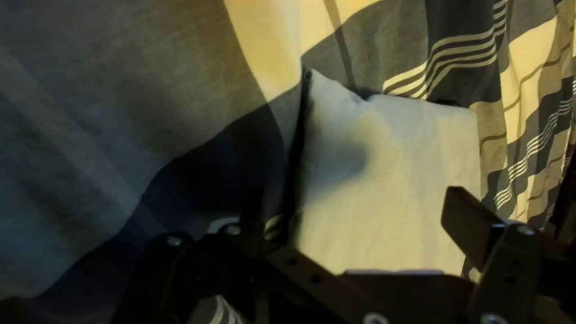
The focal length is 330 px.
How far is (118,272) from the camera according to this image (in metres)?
0.122

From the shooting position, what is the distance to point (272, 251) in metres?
0.095

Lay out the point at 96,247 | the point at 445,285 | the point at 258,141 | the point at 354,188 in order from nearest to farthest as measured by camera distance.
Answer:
the point at 445,285 → the point at 96,247 → the point at 258,141 → the point at 354,188

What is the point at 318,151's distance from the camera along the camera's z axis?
172 mm

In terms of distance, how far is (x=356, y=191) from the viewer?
19.3 centimetres

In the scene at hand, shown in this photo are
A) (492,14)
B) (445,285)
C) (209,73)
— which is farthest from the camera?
(492,14)

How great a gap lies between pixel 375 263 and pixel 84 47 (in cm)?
19.5

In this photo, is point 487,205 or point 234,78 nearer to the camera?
point 234,78

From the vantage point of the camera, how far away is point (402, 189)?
22.1cm

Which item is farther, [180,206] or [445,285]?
[180,206]

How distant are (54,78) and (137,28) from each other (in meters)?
0.031

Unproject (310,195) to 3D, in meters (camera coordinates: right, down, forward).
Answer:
(0.011, 0.017, 0.175)

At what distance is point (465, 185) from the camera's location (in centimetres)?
28.1

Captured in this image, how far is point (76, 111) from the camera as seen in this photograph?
0.351 ft

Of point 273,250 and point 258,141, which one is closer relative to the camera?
point 273,250

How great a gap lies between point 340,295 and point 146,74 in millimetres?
100

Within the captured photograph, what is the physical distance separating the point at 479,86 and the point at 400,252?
0.189m

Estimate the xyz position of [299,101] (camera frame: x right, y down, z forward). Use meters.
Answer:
(0.005, -0.032, 0.174)

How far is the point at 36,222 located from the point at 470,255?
0.158 meters

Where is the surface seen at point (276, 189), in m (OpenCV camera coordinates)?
(-0.008, 0.014, 0.180)

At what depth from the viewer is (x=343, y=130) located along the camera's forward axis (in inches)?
6.97

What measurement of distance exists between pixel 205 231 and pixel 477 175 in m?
0.248

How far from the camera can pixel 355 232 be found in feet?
0.650
